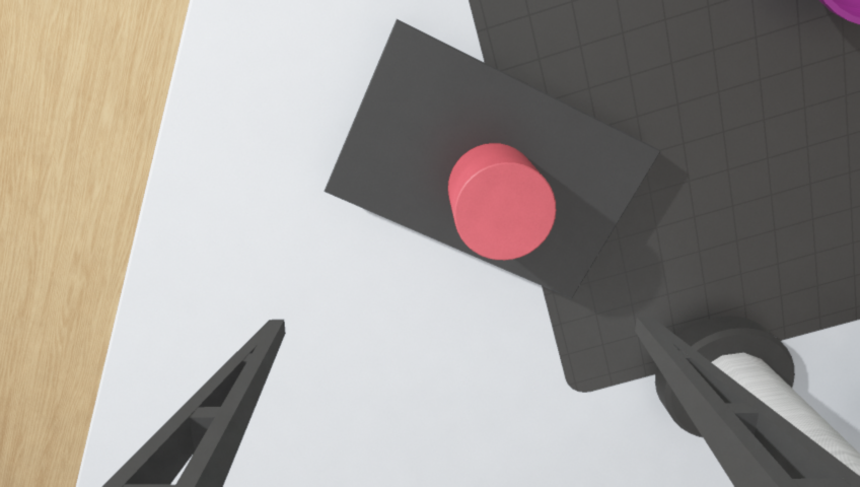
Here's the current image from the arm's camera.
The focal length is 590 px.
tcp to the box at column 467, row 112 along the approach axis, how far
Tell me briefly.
192 mm along the approach axis.
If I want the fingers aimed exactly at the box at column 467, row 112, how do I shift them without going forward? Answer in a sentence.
Shift it 14 mm to the right and 32 mm up.
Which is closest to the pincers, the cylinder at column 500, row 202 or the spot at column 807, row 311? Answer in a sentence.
That's the cylinder at column 500, row 202.
